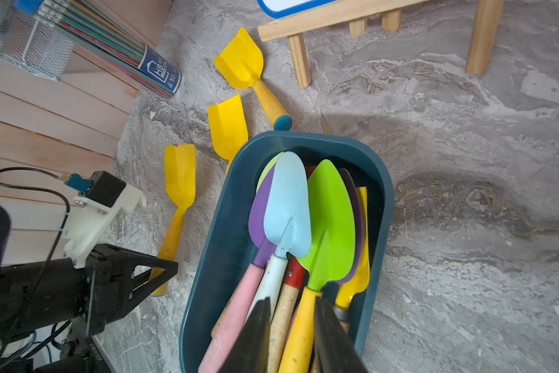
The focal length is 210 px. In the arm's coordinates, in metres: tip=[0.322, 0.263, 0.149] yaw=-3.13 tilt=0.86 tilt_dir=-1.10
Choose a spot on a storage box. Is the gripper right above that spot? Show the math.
Storage box: at (224, 238)
Spot straight below the gripper: (353, 283)
Offset right in the picture ~ -0.131 m
Offset up in the picture ~ 0.038 m
Picture right, in the arm's axes = (cos(yaw), sin(yaw)) = (cos(-3.13), sin(-3.13)) = (-1.000, -0.012)
Picture up, in the arm's axes = (-sin(yaw), cos(yaw)) = (0.012, -1.000)
Move = offset right * picture right + offset up * picture up = -0.131 * (-1.000, -0.012) + 0.038 * (0.012, -1.000) = (0.131, -0.036) m
New position = tip + move = (0.322, 0.263) + (0.131, -0.036) = (0.453, 0.227) m
Length of the move = sqrt(0.131**2 + (-0.036)**2) = 0.136 m
Lined up (within 0.02 m)? 0.136 >= 0.02, so no
